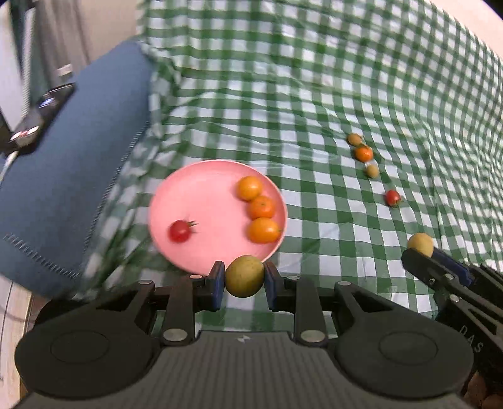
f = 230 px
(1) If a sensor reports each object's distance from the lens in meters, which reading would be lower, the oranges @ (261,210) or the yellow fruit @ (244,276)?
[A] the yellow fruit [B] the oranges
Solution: A
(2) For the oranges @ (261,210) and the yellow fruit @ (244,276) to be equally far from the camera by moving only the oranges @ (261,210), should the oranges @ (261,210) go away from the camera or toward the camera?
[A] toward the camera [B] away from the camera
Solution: A
